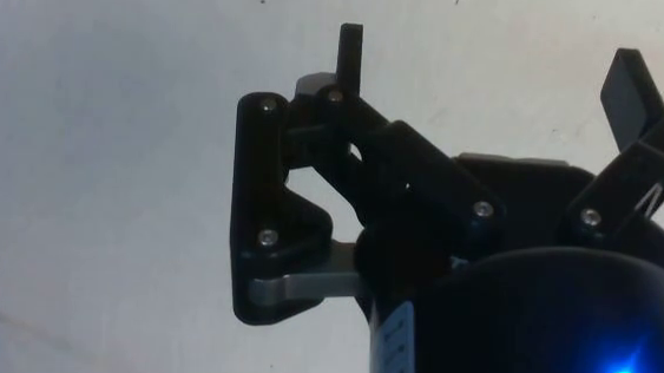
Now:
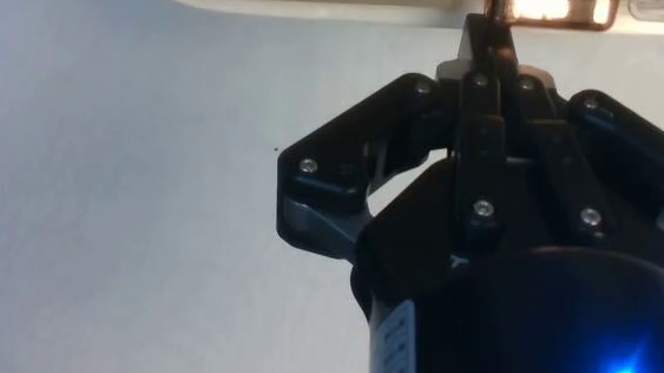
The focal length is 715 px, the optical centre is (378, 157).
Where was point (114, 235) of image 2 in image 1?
[99, 98]
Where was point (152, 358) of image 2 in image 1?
[151, 224]
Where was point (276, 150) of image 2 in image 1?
[262, 2]
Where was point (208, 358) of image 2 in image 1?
[207, 224]
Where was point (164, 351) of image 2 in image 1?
[162, 217]
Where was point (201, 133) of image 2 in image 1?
out of view
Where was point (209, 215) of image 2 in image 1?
[196, 75]
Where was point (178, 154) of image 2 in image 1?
[157, 7]
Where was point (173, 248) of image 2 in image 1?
[162, 111]
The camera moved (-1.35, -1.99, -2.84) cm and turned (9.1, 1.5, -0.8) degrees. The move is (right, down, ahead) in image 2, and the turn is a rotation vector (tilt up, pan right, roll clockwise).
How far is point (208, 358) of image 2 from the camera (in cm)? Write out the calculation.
Match in image 1: (207, 224)
Lens distortion: small
Corrected for the turn = (207, 224) rotated by (-9.1, -1.5, 0.8) degrees = (180, 340)
Parallax in x = 180 - 208 = -28 px
Pixels from centre = 180 - 378 = -198 px
Depth = (focal length × move right - pixels from centre × move ahead) / parallax = (715 × (-1.35) - (-198) × (-2.84)) / (-28) = (-965.25 - 562.32) / (-28) = -1527.57 / (-28) = 54.6 cm
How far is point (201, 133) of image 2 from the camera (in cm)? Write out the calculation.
Match in image 1: out of view, so can't triangulate
Estimated depth ≈ 46.1 cm
